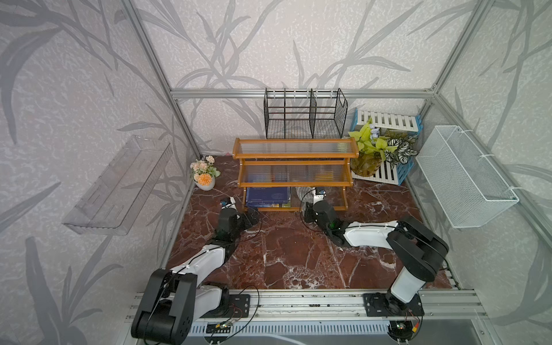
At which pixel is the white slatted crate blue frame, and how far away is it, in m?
(387, 124), 0.987 m
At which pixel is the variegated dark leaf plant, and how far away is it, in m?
(403, 142), 0.913 m
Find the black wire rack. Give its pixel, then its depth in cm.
(289, 113), 106.3 cm
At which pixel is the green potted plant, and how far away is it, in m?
(372, 149), 0.928 m
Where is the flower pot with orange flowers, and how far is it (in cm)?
(204, 175), 99.3 cm
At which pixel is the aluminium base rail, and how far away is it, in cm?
(454, 303), 77.1 cm
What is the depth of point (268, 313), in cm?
73.7
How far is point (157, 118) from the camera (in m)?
0.909
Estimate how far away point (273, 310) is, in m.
0.746
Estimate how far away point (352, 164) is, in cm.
113.4
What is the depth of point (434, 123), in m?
0.995
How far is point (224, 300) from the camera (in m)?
0.662
